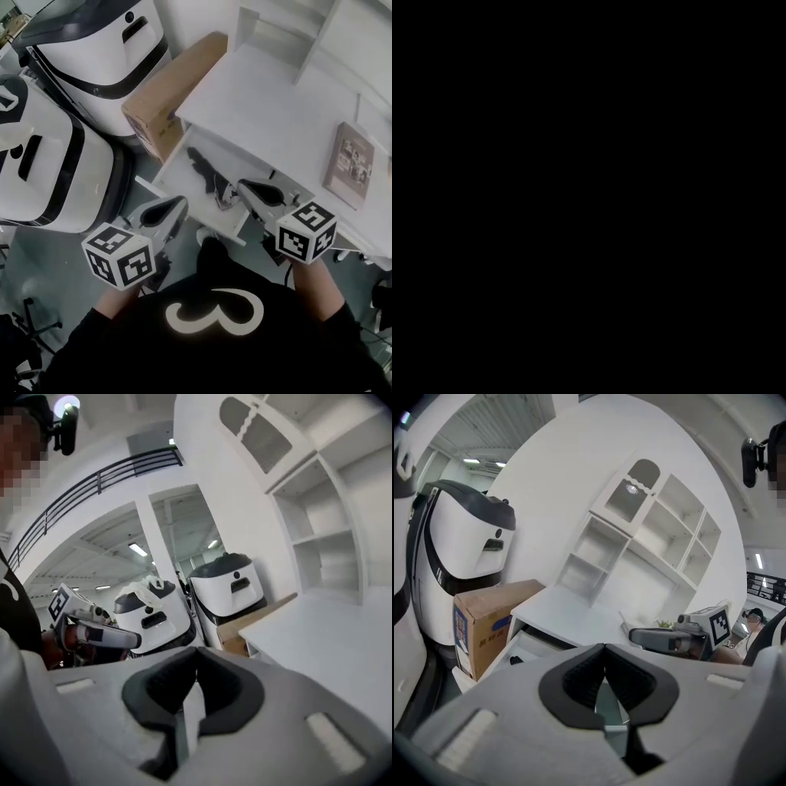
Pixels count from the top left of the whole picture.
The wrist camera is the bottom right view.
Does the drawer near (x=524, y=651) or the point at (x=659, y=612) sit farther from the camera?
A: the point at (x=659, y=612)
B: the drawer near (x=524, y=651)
A
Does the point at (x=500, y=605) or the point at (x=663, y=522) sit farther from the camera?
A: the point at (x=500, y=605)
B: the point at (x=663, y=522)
B
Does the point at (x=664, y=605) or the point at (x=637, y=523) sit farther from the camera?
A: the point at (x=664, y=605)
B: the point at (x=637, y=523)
A
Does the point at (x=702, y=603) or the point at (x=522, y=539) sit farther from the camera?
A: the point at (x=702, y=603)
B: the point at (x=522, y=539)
A
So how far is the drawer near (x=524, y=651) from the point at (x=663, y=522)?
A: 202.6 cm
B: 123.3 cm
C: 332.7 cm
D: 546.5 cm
B
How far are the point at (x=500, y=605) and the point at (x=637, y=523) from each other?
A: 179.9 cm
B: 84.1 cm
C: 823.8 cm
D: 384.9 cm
B
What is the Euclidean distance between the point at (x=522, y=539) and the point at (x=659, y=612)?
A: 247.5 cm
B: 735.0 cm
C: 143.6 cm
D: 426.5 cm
C
